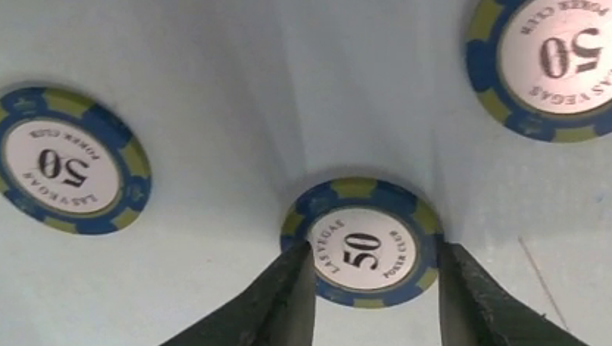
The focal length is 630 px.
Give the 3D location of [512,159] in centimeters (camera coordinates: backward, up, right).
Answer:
(-13.3, 0.3, 4.5)

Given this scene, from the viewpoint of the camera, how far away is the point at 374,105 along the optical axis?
0.132 meters

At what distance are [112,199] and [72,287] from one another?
40mm

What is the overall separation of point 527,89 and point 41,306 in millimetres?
148

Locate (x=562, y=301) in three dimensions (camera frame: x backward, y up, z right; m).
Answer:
(-0.154, -0.033, 0.065)

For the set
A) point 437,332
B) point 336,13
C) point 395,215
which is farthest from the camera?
point 437,332

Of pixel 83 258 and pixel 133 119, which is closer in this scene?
pixel 133 119

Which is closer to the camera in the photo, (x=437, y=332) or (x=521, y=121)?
(x=521, y=121)

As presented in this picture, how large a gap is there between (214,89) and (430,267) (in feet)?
0.215

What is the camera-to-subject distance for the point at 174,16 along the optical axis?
129mm

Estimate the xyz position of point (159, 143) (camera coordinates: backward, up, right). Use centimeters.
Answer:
(-14.8, 0.7, -3.2)

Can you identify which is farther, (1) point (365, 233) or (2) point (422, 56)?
(1) point (365, 233)

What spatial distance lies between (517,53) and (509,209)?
0.040 metres

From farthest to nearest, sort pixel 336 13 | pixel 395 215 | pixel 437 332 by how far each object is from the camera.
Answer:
pixel 437 332, pixel 395 215, pixel 336 13

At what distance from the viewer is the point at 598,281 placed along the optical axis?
14.8 centimetres

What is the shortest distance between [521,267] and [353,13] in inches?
2.94

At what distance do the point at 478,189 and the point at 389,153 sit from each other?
2.2 cm

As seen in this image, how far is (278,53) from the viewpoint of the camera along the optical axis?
129 millimetres

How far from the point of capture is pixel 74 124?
147 millimetres

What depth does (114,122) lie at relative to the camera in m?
0.146

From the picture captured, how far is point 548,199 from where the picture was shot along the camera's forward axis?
13.7cm

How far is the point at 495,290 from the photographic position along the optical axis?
107mm

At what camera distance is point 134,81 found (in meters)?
0.140
